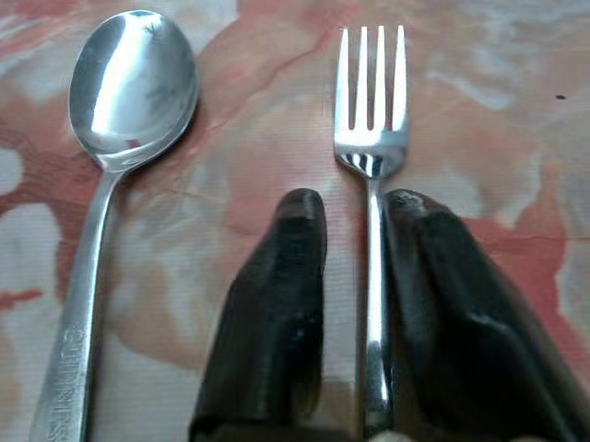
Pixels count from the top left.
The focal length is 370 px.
1. What's the depth of the spot at pixel (526, 16) in this frame?
A: 6in
B: 4in
A
2. distance camera the spot at pixel (186, 17)
A: 3in
B: 2in
C: 1in
D: 6in
D
3. From where this photo was taken, how far away is the spot at pixel (541, 58)?
A: 3in
B: 1in
C: 2in
D: 6in
D
4. Estimate how far from the lens the spot at pixel (438, 241) is. Roughly is fine.
3in
5. Work out how far the spot at pixel (86, 330) is from the camera's viewpoint.
A: 3in
B: 6in
A
6. Give me the depth of the spot at pixel (429, 35).
A: 6in
B: 3in
C: 11in
D: 2in
A
7. What's the camera depth reading for the spot at pixel (287, 157)?
A: 23in
B: 14in
C: 8in
D: 5in
D
8. What distance separates the spot at pixel (287, 157) from the spot at pixel (86, 330)?
A: 3in
B: 2in
A
